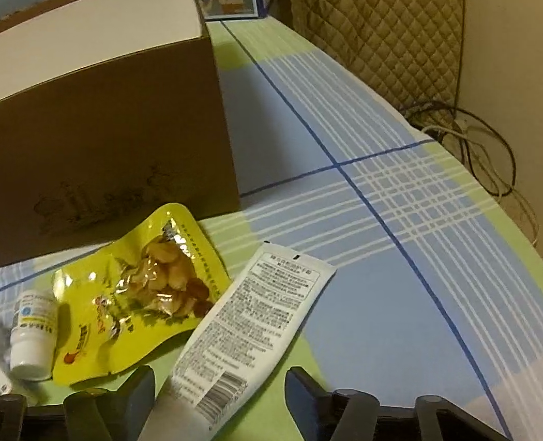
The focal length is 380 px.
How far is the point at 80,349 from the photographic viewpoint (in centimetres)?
17.7

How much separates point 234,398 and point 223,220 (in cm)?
11.8

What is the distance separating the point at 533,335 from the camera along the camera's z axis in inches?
6.92

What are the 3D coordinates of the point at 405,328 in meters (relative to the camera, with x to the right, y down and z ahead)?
(0.071, 0.053, 0.186)

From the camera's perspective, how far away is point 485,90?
0.719 metres

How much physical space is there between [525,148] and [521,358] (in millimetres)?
675

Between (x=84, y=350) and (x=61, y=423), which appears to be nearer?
(x=61, y=423)

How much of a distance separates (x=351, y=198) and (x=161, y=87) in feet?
0.450

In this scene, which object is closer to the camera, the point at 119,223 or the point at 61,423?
the point at 61,423

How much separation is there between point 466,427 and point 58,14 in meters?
0.439

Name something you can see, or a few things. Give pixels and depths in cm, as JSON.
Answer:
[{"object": "yellow snack bag", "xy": [138, 297], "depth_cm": 19.1}, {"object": "white tube", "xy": [247, 333], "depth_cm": 17.9}, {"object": "small white bottle", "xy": [32, 336], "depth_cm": 16.8}, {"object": "brown box", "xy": [40, 152], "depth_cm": 17.4}]

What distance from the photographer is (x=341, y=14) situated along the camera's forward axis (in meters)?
0.572

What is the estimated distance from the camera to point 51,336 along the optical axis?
176 mm

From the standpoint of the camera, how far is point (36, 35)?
1.050 ft

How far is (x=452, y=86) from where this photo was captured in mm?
769

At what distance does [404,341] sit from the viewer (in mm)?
182

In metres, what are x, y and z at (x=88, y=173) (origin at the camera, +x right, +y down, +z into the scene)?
(-0.098, -0.028, 0.194)

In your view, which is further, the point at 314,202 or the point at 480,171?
the point at 480,171
